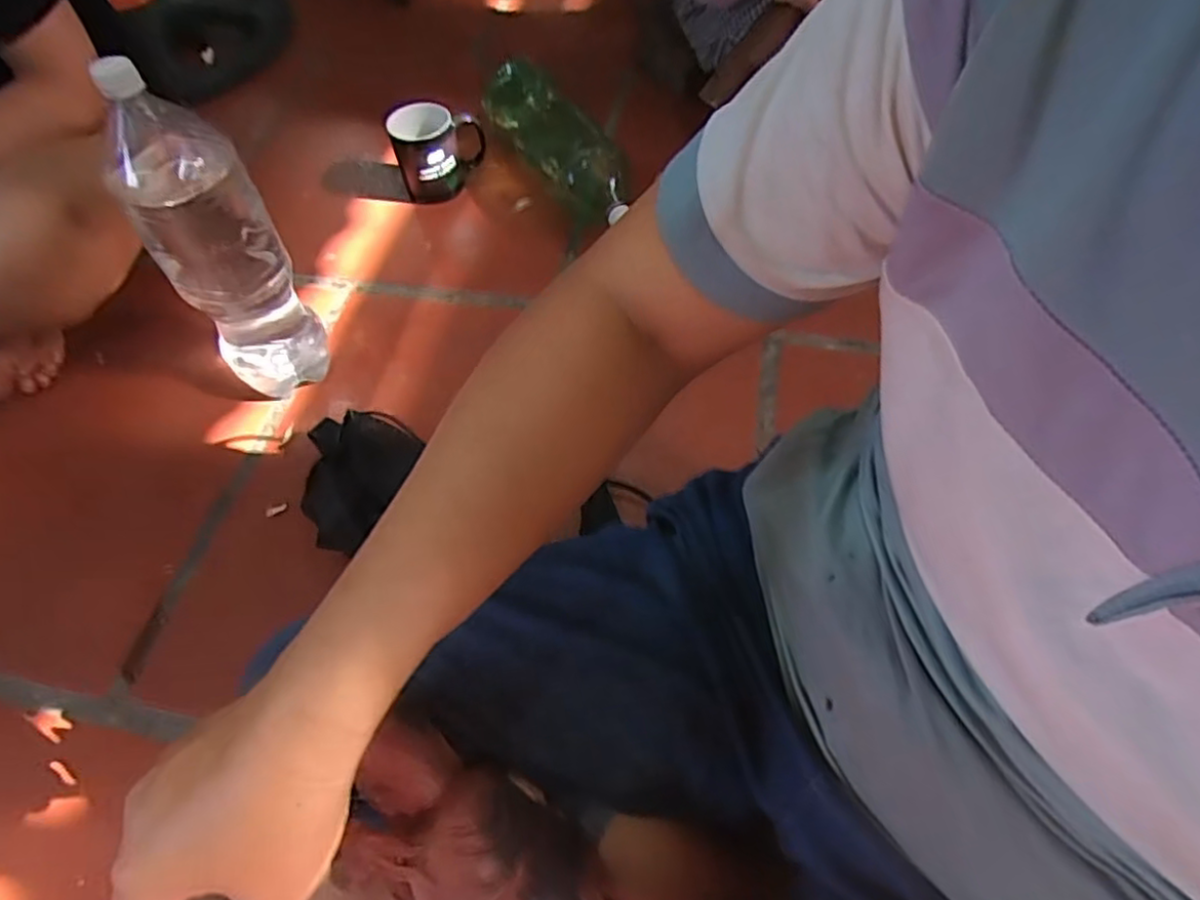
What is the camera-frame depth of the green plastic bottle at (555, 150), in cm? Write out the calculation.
Edge pixels: (492, 75), (627, 209)
Actual size across the view ≈ 24.7 cm
Size in pixels = sqrt((627 - 492)^2 + (209 - 75)^2) = 190 px
Focal length ≈ 690 px
Distance from the camera = focal length * actual size / size in pixels = 690 * 24.7 / 190 = 89.7 cm
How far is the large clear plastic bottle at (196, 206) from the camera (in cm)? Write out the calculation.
Edge pixels: (105, 55), (301, 387)
Actual size across the view ≈ 35.5 cm
Size in pixels = sqrt((301 - 105)^2 + (387 - 55)^2) = 386 px
Distance from the camera = focal length * actual size / size in pixels = 690 * 35.5 / 386 = 63.5 cm
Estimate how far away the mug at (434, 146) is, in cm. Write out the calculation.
Edge pixels: (432, 101), (432, 204)
Actual size across the view ≈ 13.3 cm
Size in pixels = 204 - 101 = 103 px
Distance from the camera = focal length * actual size / size in pixels = 690 * 13.3 / 103 = 89.1 cm
